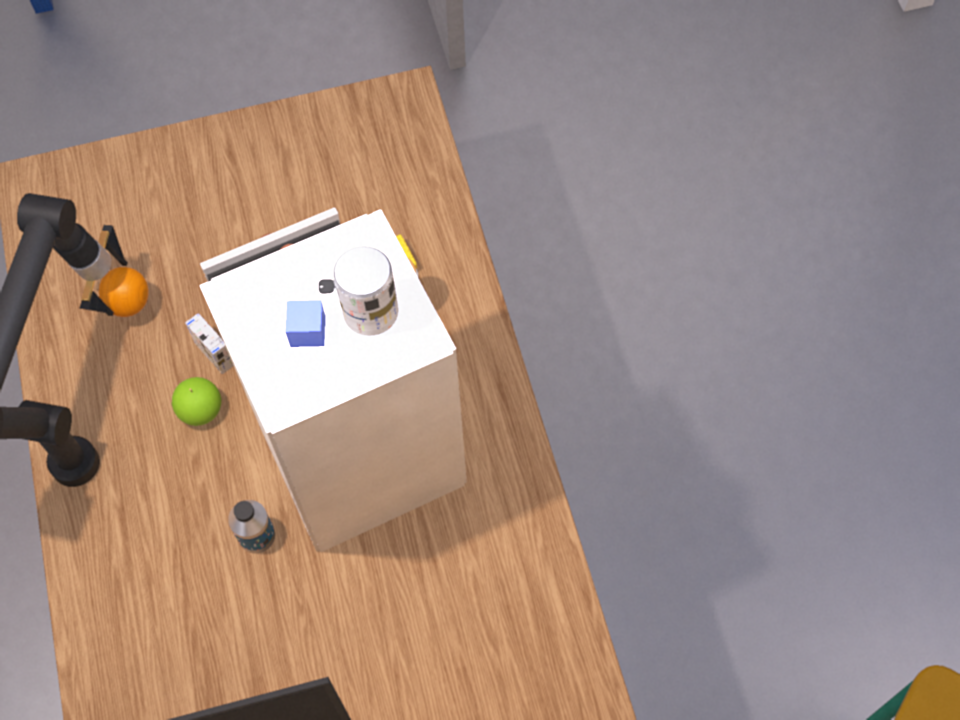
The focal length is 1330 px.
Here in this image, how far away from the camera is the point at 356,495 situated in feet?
6.45

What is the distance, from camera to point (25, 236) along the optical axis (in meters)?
1.93

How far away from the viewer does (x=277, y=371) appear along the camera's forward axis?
170.5 cm

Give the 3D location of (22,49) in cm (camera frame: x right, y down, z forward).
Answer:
(-116.5, -79.1, 339.7)

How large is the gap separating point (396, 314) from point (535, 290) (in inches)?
53.64

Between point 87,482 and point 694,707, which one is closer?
point 87,482

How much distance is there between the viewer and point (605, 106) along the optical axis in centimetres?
328.2

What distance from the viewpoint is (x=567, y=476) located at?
2.86 meters

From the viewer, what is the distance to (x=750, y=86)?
10.826 ft

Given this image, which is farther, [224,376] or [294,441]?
[224,376]

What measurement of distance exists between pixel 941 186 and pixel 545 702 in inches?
70.60

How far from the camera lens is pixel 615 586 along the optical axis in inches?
108.16

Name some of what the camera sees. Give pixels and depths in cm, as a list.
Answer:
- box [209, 343]: 217.5 cm
- cube [305, 323]: 168.4 cm

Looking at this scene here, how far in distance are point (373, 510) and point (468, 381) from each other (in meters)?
0.30

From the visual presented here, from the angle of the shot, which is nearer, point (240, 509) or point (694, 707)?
point (240, 509)

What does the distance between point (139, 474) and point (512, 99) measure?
1542mm

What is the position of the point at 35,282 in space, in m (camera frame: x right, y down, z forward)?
(-0.635, -0.111, 1.906)

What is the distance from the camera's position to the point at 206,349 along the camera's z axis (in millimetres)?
2194
